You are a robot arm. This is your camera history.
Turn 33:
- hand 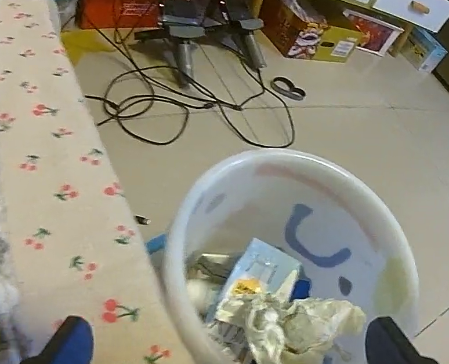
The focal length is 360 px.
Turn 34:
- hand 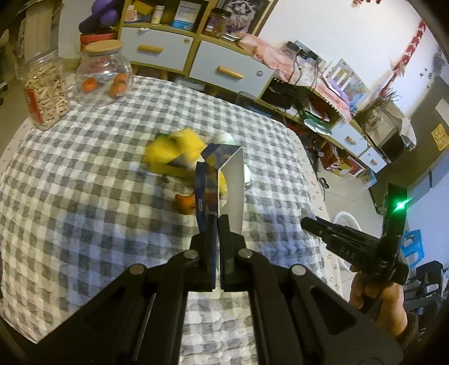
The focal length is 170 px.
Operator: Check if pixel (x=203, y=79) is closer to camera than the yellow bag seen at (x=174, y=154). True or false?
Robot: False
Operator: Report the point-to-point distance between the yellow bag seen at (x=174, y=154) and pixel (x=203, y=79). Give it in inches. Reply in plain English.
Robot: Looks like 26in.
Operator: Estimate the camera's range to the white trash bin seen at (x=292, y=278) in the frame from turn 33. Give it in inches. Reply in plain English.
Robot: Maybe 12in.
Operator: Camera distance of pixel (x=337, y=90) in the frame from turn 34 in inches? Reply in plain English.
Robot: The camera is 31in from pixel (x=337, y=90) in the frame from turn 34.
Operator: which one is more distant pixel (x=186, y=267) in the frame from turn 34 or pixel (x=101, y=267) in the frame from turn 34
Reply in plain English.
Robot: Pixel (x=101, y=267) in the frame from turn 34 sits farther back.
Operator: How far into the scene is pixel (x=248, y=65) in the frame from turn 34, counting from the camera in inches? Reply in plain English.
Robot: About 26in.
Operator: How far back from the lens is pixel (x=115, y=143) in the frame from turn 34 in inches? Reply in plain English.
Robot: Roughly 10in.
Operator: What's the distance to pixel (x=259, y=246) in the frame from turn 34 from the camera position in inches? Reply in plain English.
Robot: I'd say 10in.
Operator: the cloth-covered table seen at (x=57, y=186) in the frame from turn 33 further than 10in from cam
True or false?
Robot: False
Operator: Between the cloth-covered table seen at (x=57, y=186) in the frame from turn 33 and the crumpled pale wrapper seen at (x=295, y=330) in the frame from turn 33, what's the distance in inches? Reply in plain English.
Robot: Somewhere around 8in.
